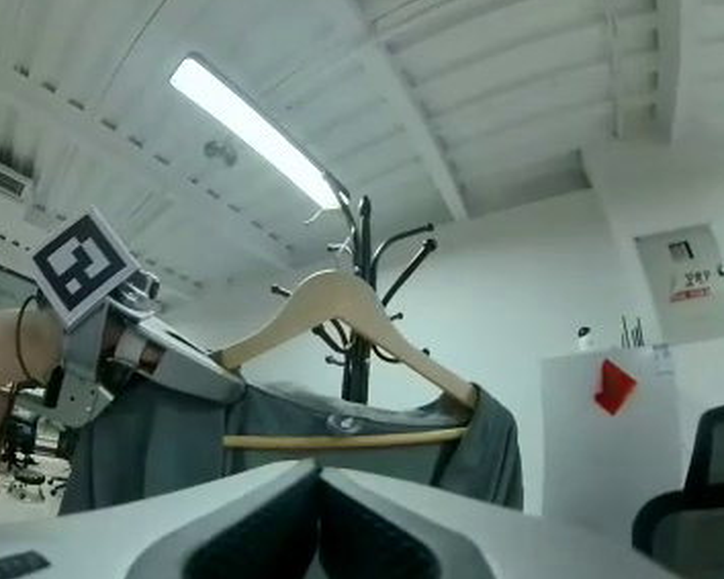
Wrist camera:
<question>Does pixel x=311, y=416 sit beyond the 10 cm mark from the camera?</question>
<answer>Yes</answer>
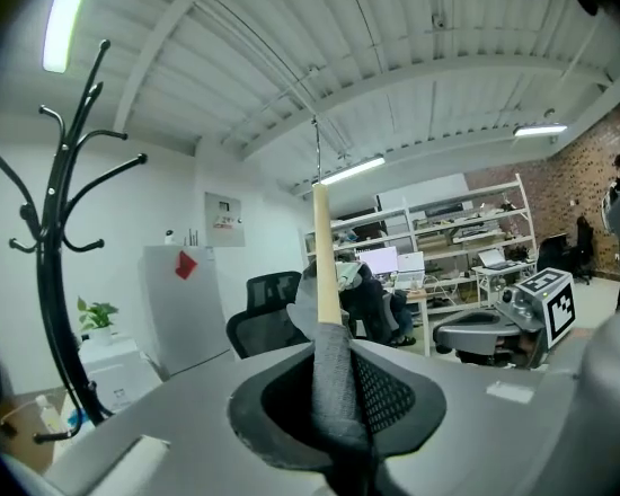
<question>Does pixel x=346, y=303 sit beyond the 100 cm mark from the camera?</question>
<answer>Yes</answer>
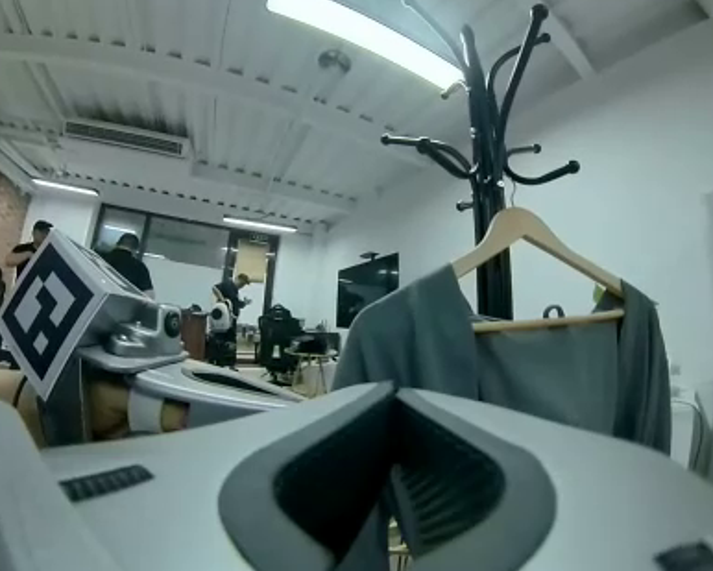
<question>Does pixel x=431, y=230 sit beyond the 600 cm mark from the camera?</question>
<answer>No</answer>
